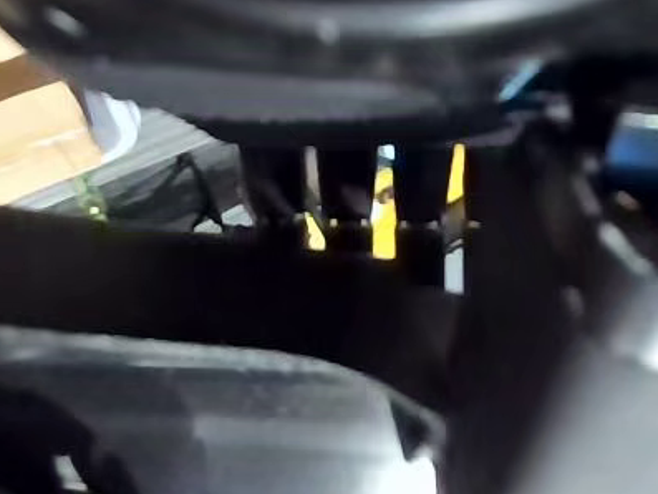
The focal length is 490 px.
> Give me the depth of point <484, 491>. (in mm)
66 mm
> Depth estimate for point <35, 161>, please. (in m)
0.508 m
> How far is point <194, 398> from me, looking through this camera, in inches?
4.7 in
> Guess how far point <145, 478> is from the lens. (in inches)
5.1 in
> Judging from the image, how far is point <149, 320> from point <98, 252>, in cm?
1.8 cm
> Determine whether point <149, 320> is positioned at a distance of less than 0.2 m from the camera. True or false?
true
